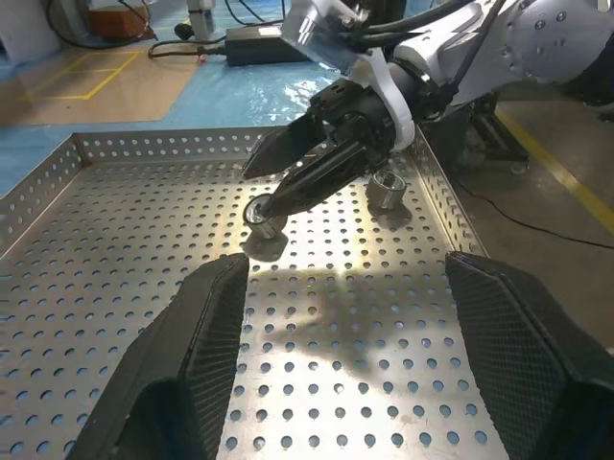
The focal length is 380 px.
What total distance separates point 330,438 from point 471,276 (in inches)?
5.74

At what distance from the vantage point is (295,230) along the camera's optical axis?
0.332m

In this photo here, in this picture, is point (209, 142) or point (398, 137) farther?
point (209, 142)

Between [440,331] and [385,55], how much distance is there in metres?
0.193

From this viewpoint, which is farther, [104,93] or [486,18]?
[104,93]

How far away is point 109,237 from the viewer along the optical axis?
33.6cm

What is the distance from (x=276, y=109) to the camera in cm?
55.2

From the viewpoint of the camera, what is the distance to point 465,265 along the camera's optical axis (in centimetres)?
9.4

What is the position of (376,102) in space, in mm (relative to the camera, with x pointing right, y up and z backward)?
(46, 86, -243)

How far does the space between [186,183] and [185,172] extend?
0.084ft

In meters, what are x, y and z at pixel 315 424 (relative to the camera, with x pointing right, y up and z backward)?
(0.005, -0.103, -0.202)

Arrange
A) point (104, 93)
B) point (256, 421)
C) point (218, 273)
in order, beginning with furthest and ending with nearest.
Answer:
point (104, 93)
point (256, 421)
point (218, 273)

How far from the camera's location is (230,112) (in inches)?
21.61

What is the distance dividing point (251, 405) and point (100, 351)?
11.1cm

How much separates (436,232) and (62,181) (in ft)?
1.279

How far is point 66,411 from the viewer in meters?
0.214

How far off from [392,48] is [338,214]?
148 millimetres

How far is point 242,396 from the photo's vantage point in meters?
0.217

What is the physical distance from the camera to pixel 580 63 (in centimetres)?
23.5

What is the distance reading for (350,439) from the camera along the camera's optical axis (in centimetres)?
19.4

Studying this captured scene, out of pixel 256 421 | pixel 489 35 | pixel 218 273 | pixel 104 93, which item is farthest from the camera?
pixel 104 93

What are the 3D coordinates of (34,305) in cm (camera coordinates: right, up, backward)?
(-20.2, -5.4, -27.7)
